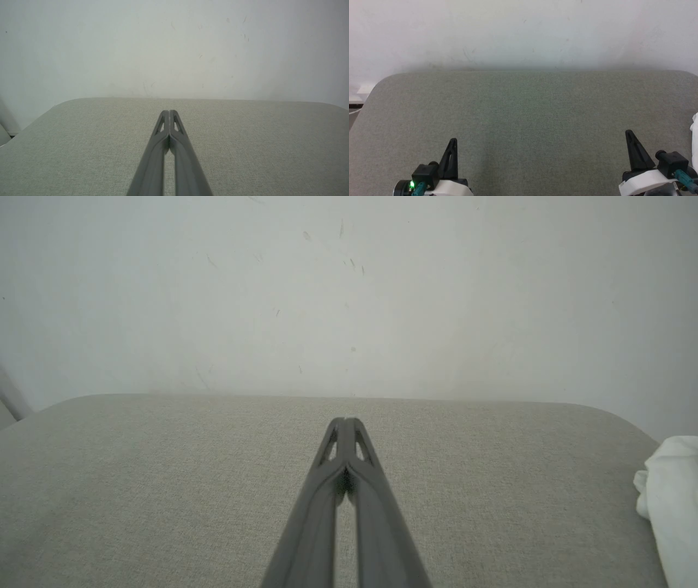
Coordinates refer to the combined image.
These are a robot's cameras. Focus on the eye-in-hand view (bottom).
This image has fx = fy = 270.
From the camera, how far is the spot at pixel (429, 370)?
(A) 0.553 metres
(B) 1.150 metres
A
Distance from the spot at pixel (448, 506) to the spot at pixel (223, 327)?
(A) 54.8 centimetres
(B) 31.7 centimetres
A
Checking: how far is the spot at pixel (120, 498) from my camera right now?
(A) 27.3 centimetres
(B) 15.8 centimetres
A
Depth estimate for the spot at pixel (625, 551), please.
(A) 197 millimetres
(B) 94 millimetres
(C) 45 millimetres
A
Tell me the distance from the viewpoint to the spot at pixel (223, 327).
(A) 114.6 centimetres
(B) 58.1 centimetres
B
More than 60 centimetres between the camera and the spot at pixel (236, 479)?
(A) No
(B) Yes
A
